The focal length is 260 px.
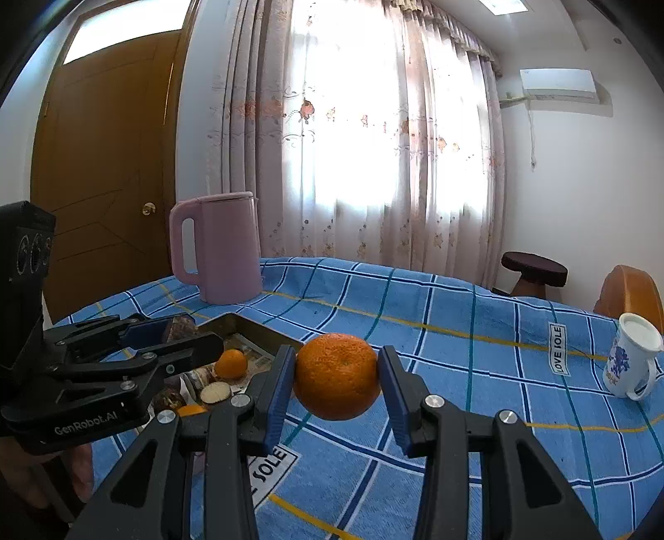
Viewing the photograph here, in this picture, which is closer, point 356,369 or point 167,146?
point 356,369

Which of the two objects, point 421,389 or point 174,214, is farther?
point 174,214

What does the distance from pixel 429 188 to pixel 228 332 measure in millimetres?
1504

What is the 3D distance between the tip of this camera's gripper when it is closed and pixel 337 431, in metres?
0.127

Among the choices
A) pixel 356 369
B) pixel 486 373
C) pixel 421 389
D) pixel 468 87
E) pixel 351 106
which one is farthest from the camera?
pixel 468 87

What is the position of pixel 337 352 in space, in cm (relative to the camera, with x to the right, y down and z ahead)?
(0.1, 3.1, 11.7)

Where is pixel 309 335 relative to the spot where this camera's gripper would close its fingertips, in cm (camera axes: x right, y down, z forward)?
(-3.8, 3.6, 23.9)

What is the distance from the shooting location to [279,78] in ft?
2.801

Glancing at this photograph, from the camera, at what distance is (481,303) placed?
35.6cm

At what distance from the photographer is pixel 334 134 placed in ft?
3.550

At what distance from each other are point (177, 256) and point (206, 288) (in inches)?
3.57

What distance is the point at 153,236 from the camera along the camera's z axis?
0.912 metres

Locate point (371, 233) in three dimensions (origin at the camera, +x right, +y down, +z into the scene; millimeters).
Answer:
(200, -285, 1365)

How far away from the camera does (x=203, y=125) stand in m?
0.793

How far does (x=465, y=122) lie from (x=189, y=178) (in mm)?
1920

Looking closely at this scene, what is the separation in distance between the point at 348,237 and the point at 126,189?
44.66 inches

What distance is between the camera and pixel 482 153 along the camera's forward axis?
165.1 cm

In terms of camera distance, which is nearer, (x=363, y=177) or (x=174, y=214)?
(x=174, y=214)

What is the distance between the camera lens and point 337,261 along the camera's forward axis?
52.4cm

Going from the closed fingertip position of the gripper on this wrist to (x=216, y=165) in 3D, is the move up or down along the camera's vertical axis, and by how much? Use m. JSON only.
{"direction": "up", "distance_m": 0.516}

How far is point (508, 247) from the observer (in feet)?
6.678

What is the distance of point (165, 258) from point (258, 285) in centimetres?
78.3

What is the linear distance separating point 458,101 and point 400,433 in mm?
2177

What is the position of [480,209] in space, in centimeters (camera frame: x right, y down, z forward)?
(119.9, -62.2, 177.7)

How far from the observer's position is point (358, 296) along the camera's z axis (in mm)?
452

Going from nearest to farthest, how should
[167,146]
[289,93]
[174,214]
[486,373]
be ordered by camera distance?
[486,373] < [174,214] < [167,146] < [289,93]

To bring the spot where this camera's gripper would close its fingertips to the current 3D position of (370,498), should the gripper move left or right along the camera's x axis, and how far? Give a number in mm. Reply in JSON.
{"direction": "right", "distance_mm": 26}
